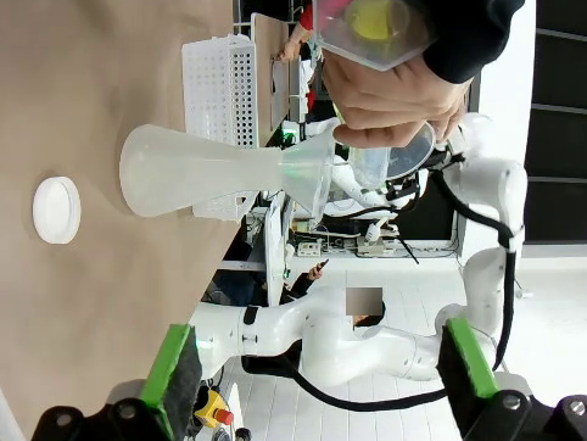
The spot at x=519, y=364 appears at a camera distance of 128.3 in.
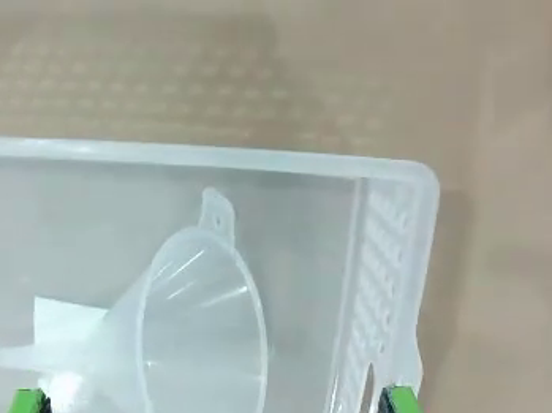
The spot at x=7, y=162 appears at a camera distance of 10.5 in.
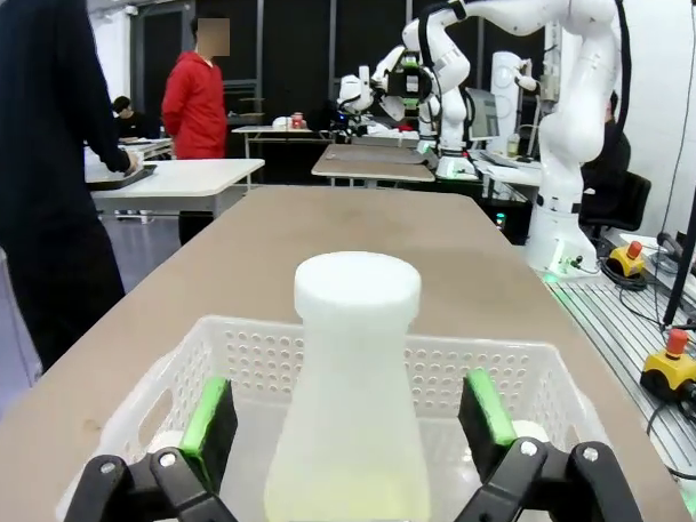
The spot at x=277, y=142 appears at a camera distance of 181.7 in.
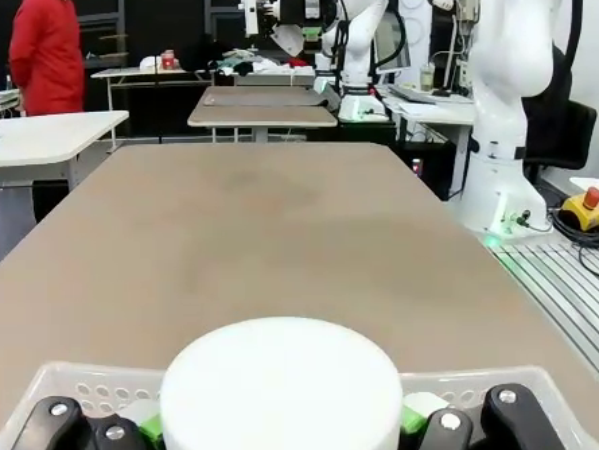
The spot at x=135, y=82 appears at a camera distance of 160.0 in.
